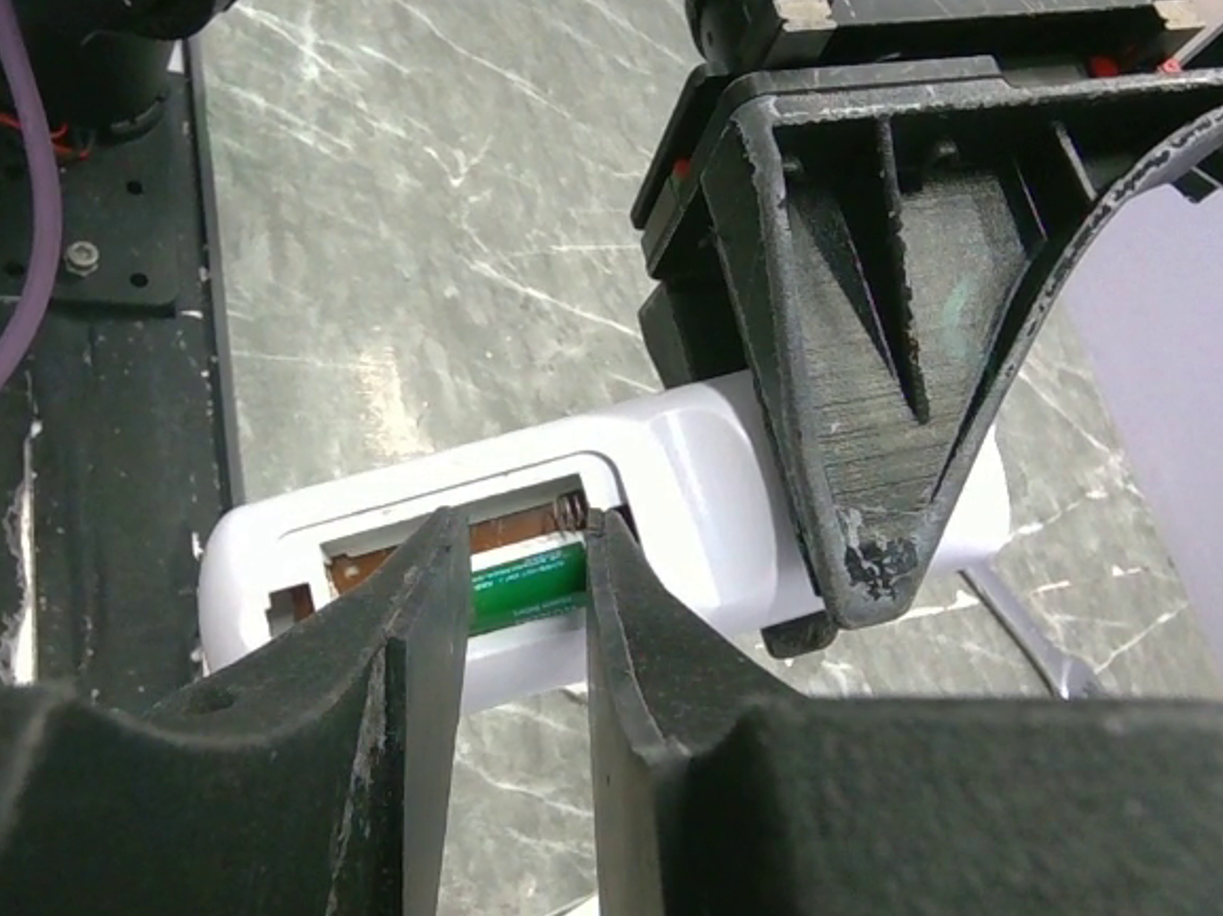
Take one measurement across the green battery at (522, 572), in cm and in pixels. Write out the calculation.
Actual size: about 1.2 cm
Opposite edges: (516, 546), (534, 618)
Apparent size = sqrt((534 - 516)^2 + (618 - 546)^2) = 74 px
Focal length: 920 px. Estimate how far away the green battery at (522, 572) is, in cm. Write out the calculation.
Distance = focal length * actual size / apparent size = 920 * 1.2 / 74 = 14.9 cm
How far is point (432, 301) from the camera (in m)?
0.413
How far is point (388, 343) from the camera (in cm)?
39.1
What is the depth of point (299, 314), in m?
0.373
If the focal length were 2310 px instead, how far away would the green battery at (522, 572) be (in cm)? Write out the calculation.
Distance = focal length * actual size / apparent size = 2310 * 1.2 / 74 = 37.5 cm
